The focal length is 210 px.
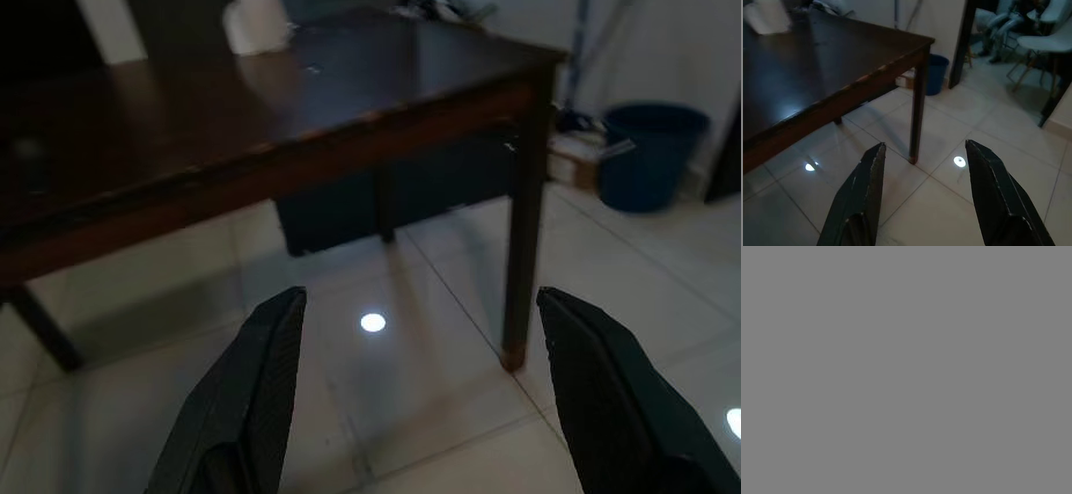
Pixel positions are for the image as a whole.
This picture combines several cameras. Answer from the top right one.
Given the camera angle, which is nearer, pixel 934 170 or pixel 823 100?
pixel 823 100

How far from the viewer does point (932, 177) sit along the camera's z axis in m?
1.100

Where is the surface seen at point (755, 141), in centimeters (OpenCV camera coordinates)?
(-24.9, 3.0, 34.0)

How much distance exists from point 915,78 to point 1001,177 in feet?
2.536

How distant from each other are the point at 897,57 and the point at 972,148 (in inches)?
21.28

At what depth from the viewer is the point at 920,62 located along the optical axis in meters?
0.746

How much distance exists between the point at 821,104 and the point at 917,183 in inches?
29.67

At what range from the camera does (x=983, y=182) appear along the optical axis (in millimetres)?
85

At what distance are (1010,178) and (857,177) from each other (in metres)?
0.059

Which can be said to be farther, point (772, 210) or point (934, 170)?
point (934, 170)

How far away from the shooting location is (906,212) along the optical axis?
0.933 m

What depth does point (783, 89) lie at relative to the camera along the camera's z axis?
17.53 inches

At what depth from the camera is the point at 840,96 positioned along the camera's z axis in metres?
0.462

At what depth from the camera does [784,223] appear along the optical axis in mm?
838

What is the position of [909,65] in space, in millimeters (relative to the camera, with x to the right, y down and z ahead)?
(-3, -184, 676)

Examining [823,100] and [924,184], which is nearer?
[823,100]

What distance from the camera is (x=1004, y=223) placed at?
71mm

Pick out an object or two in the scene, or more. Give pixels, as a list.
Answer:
- white moulded chair (1045,48)
